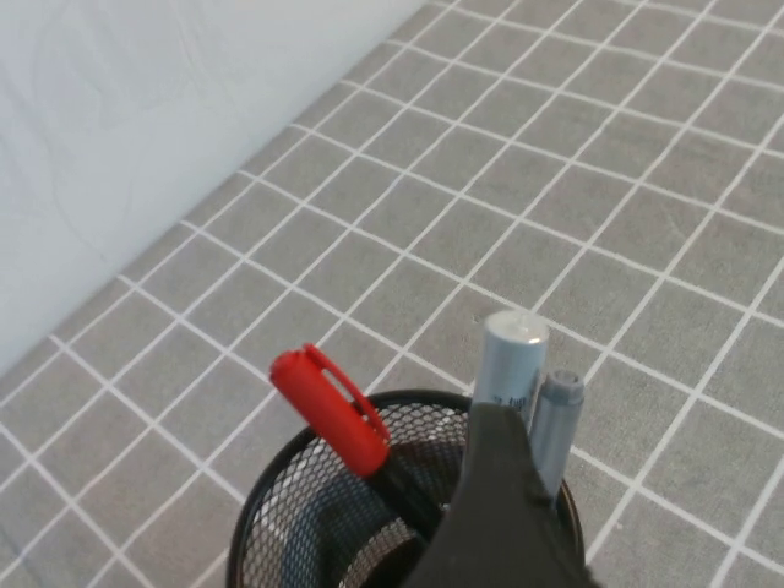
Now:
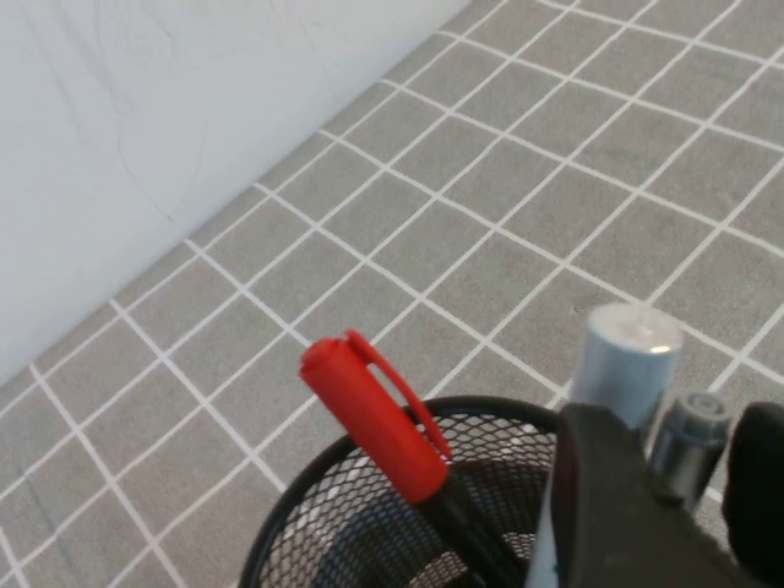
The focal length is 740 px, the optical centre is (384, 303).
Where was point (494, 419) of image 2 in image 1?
[421, 406]
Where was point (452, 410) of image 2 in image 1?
[388, 402]
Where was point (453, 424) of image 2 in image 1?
[389, 413]
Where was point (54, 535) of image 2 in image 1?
[20, 557]
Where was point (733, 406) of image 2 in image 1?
[603, 390]
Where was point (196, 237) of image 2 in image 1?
[129, 272]
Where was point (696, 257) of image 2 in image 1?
[569, 272]
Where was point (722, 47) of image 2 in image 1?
[581, 95]
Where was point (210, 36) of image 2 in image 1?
[137, 92]
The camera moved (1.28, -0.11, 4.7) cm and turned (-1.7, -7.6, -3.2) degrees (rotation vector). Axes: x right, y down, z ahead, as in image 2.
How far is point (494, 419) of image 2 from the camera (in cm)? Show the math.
Same point in image 1: (421, 406)
Lens distortion: small
Corrected for the turn = (421, 406) rotated by (1.7, 7.6, 3.2) degrees = (515, 390)
Shift in y = 390 - 419 = -29 px
Pixels from centre = 390 - 303 = 87 px
Depth = (focal length * move down - pixels from centre * move ahead) / shift = (740 * (-0.11) - 87 * 4.7) / (-29) = (-81.4 - 408.9) / (-29) = -490.3 / (-29) = 16.9 cm
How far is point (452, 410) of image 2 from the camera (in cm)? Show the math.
Same point in image 1: (388, 402)
Lens distortion: small
Corrected for the turn = (388, 402) rotated by (1.7, 7.6, 3.2) degrees = (482, 383)
Shift in x = 482 - 452 = 30 px
Pixels from centre = 482 - 384 = 98 px
Depth = (focal length * move right - pixels from centre * move ahead) / shift = (740 * 1.28 - 98 * 4.7) / 30 = (947.2 - 460.6) / 30 = 486.6 / 30 = 16.2 cm
